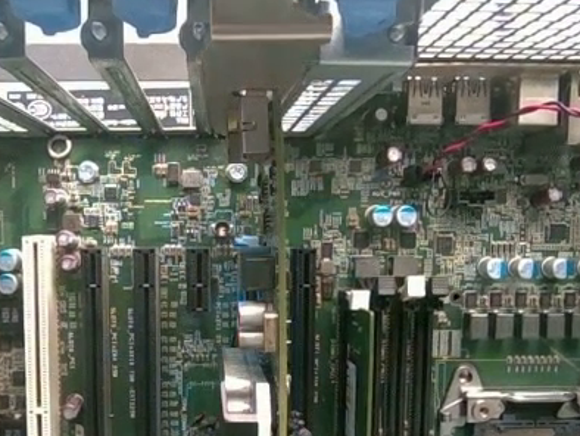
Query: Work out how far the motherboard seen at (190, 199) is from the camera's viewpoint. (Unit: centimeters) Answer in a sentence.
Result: The camera is separated from the motherboard seen at (190, 199) by 22.7 cm.
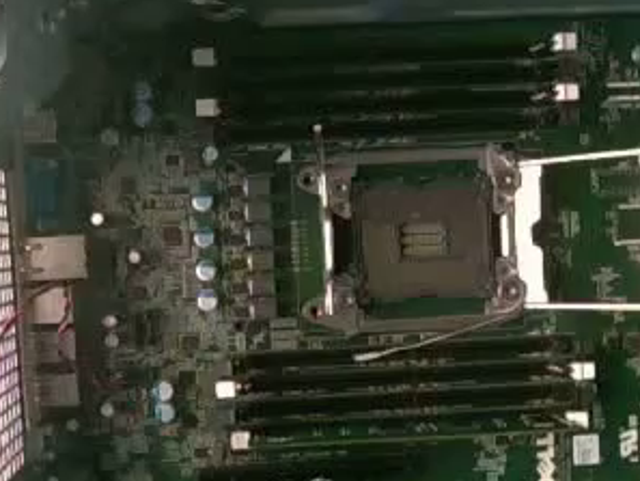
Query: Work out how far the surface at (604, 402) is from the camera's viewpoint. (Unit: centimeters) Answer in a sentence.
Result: The camera is separated from the surface at (604, 402) by 37.4 cm.
